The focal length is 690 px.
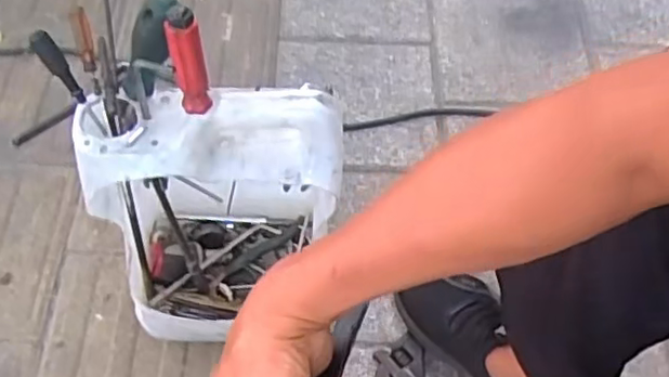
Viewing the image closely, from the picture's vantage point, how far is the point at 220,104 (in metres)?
0.572

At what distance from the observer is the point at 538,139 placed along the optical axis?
35.7 cm

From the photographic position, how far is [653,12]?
116.0cm

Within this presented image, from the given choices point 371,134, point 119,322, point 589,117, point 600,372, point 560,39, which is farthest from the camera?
point 560,39

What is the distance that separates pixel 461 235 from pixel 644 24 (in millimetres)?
930

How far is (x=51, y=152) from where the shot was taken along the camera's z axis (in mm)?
930

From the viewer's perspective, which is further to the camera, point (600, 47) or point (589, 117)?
point (600, 47)

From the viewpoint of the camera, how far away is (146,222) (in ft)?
2.803

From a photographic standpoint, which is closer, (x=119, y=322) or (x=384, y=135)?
(x=119, y=322)

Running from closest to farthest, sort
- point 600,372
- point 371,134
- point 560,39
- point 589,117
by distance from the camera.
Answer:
point 589,117 → point 600,372 → point 371,134 → point 560,39

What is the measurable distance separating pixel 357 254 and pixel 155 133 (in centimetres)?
25.7

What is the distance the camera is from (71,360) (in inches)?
31.82

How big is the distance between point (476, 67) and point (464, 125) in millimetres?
124

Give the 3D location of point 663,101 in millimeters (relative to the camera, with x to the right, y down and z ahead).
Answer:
(154, -41, 325)

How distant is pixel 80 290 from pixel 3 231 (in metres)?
0.139

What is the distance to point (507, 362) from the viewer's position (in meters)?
0.727

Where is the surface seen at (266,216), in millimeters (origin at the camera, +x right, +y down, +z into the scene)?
(-88, 36, 898)

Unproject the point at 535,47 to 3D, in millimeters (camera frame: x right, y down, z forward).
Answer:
(323, -228, 1117)

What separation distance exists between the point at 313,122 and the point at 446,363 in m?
0.381

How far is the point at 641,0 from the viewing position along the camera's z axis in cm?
117.6

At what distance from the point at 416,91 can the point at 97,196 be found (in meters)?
0.566

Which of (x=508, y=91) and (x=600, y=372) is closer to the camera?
(x=600, y=372)

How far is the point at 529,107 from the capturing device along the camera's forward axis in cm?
37.7
